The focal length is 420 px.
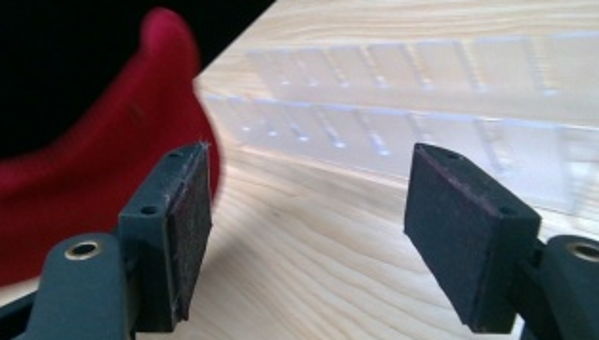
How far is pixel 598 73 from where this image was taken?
8.89 inches

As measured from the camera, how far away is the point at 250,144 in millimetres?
408

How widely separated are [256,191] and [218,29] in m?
0.85

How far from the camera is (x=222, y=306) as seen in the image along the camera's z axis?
292 millimetres

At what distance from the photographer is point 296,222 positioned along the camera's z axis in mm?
313

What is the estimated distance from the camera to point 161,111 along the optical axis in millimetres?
229

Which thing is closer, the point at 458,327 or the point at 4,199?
the point at 4,199

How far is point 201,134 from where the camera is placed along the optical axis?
0.827ft

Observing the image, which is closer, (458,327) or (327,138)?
(458,327)

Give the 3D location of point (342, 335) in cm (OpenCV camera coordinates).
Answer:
(2.4, 9.3, 23.8)

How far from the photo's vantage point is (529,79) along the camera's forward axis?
0.814 ft

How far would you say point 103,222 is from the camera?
0.22 metres

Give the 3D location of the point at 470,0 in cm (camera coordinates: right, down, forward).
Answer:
(16.1, -16.0, 39.8)

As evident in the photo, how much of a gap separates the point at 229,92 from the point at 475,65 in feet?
1.04

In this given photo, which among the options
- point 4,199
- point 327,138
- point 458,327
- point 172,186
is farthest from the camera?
point 327,138

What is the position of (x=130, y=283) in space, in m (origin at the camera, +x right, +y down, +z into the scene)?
(-0.029, 0.019, 0.069)

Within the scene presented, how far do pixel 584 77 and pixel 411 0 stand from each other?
0.26 metres

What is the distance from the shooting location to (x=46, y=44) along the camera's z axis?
82.9 centimetres

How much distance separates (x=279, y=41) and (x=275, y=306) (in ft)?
1.23

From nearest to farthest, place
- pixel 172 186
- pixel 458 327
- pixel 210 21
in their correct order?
pixel 172 186, pixel 458 327, pixel 210 21

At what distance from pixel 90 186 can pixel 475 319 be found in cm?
19.4

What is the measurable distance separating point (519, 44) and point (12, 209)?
0.28 metres

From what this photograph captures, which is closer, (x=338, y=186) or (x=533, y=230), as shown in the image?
(x=533, y=230)
